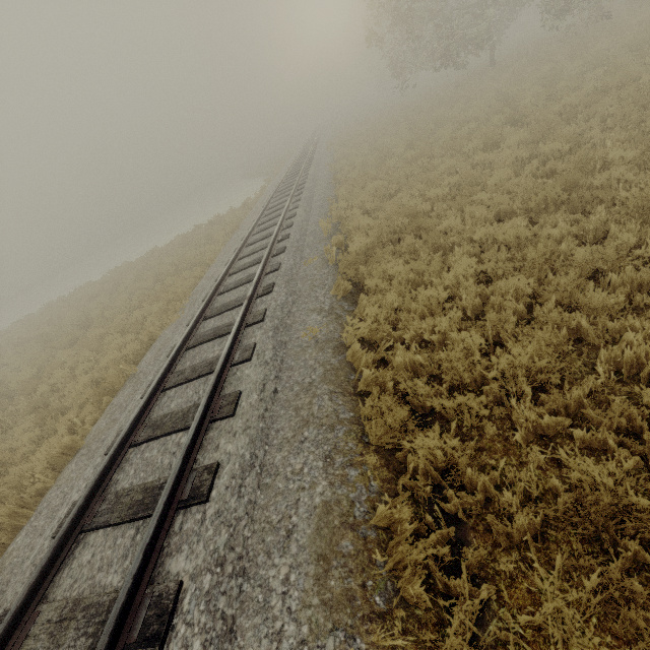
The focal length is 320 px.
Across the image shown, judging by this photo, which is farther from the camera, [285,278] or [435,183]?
[435,183]

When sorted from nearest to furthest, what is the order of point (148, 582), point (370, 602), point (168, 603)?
point (370, 602) → point (168, 603) → point (148, 582)

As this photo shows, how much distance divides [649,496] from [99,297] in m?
23.7

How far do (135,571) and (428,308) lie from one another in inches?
195

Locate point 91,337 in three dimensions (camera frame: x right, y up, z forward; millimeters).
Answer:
(-8965, -488, 12500)

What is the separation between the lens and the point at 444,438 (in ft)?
10.6

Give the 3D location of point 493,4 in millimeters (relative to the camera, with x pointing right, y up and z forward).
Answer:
(10845, 20674, 20969)

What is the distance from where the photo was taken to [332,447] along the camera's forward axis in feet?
12.6

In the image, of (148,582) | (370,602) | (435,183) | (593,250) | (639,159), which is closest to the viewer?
(370,602)

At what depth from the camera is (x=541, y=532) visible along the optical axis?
281 cm

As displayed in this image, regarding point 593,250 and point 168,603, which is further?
point 593,250

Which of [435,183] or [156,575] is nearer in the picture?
[156,575]

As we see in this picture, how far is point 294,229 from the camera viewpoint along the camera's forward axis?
37.3ft

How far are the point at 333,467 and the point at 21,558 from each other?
4728 mm

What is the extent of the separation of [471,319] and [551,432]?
220 cm

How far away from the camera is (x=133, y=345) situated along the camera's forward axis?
952 cm

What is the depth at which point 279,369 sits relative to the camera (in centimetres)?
540

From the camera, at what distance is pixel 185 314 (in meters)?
9.70

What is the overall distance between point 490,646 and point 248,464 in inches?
109

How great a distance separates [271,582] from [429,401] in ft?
8.45

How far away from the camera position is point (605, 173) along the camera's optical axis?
5.84 meters
